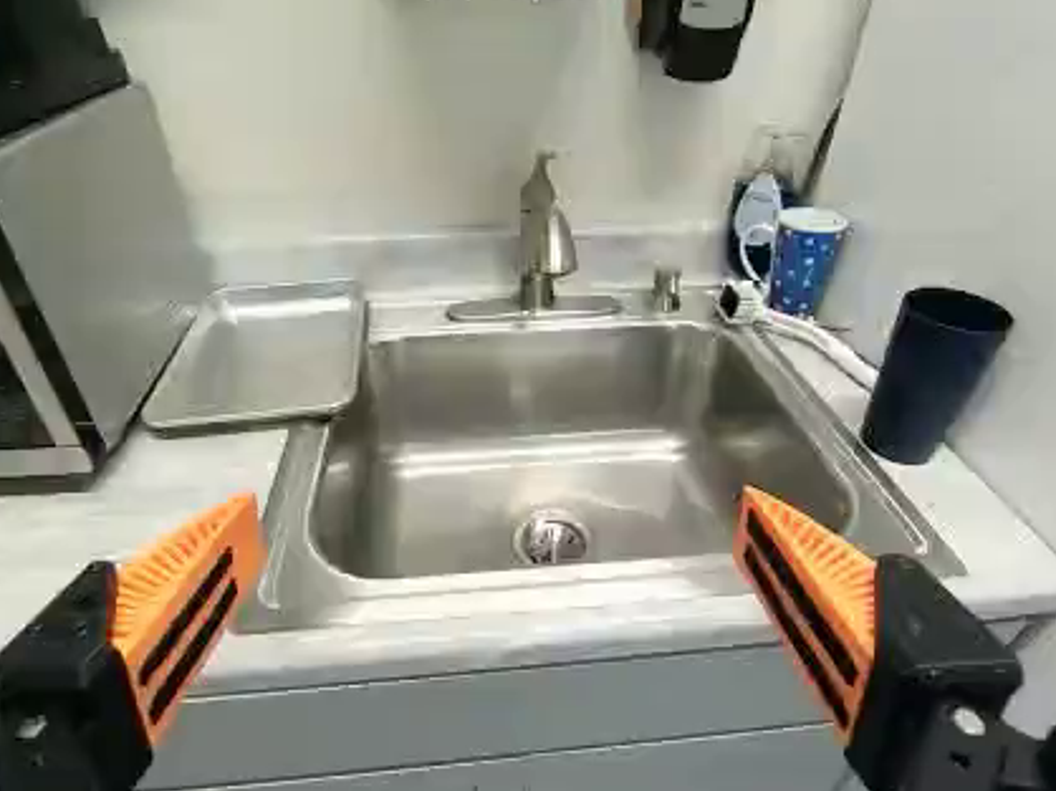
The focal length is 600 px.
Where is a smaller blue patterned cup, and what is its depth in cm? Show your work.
Location: (809, 233)
Opposite edges: (768, 303), (804, 209)
Span in pixels = √((804 − 768)² + (303 − 209)²) = 101 px
Actual span ≈ 13.5 cm
Distance from the camera = focal length × actual span / span in pixels = 600 × 13.5 / 101 = 80.2 cm
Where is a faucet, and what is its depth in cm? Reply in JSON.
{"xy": [546, 228], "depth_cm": 64.7}
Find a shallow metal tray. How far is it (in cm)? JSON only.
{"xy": [271, 352], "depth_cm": 80.3}
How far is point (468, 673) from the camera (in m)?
0.50
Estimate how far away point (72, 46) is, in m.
0.59
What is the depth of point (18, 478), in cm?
62.1
